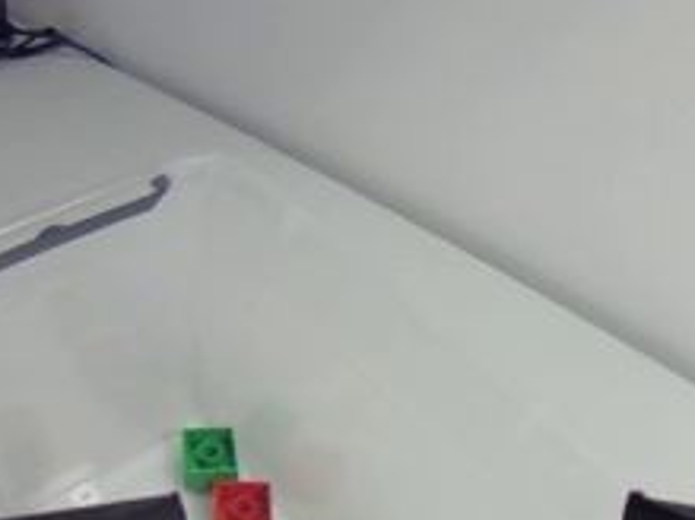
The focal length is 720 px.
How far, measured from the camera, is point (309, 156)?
28.07 inches

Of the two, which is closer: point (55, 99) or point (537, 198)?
point (537, 198)

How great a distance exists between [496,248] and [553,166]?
0.10 m

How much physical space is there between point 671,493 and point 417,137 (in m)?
0.36

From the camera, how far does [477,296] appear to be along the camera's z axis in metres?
0.58

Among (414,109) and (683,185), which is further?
(414,109)

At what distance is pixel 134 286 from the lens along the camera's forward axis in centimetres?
36.3

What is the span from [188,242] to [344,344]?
10.6 cm

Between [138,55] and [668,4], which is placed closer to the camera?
[668,4]

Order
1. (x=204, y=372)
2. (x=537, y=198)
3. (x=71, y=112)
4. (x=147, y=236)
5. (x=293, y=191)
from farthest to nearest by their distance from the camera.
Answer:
(x=71, y=112), (x=293, y=191), (x=537, y=198), (x=204, y=372), (x=147, y=236)

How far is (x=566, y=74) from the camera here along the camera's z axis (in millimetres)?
513

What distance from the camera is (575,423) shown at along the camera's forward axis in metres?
0.48

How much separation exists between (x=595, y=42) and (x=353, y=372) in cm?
32.1

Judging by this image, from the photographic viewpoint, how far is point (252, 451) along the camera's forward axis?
0.40 meters

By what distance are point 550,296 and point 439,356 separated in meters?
0.35

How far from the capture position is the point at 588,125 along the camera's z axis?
20.48 inches

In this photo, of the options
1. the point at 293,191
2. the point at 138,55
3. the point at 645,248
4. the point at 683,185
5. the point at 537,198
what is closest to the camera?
the point at 683,185

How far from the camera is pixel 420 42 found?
0.58m

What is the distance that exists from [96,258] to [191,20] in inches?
18.59

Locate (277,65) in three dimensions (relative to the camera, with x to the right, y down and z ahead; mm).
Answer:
(-70, -191, 688)

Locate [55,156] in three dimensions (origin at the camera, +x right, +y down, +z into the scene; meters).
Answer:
(-0.286, -0.105, 0.665)

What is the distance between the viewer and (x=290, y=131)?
0.71 metres

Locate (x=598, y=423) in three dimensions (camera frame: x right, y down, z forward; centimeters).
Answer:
(17.9, 11.6, 48.6)
